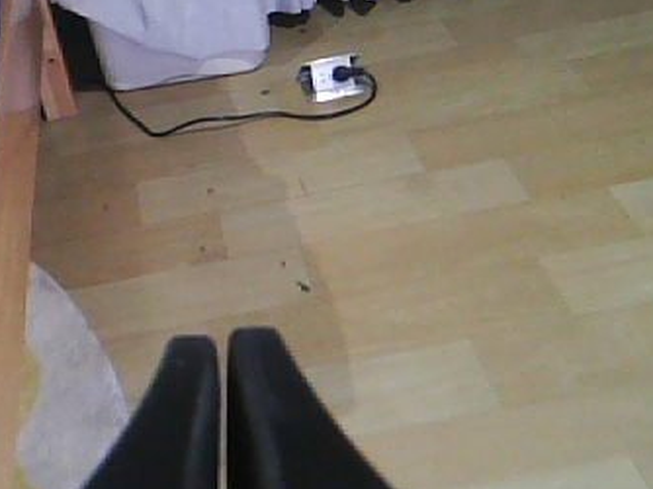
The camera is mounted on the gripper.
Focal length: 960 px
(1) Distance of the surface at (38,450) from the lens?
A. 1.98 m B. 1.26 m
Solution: B
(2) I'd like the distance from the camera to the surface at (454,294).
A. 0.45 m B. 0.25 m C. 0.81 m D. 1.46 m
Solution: D
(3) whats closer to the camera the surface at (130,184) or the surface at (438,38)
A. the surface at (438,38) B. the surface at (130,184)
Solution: B
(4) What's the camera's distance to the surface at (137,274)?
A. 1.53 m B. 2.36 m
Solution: A
